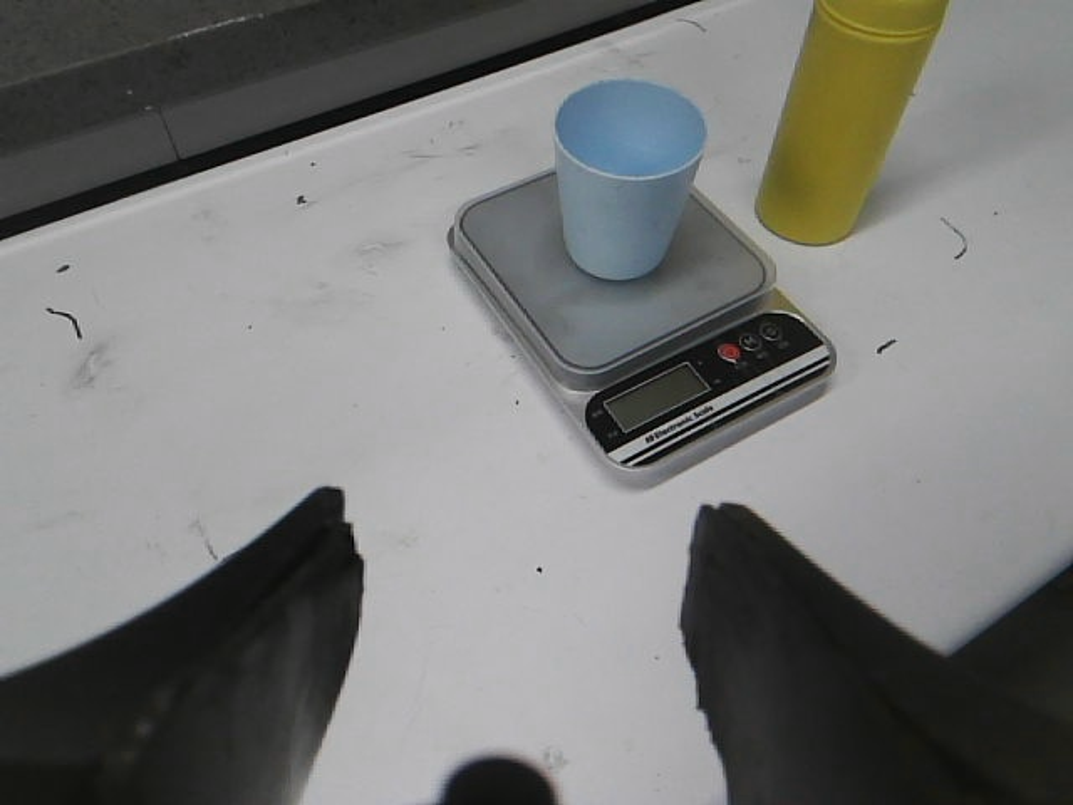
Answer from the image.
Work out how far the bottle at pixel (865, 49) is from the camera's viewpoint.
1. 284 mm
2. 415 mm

2. 415 mm

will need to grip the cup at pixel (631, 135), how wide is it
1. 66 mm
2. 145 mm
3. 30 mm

1. 66 mm

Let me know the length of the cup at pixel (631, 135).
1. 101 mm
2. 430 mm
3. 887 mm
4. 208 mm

1. 101 mm

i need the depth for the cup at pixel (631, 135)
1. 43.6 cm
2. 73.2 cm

1. 43.6 cm

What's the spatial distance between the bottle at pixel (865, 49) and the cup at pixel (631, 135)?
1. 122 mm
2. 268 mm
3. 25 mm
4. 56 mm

1. 122 mm

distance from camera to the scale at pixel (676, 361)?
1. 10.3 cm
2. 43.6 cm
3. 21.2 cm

2. 43.6 cm

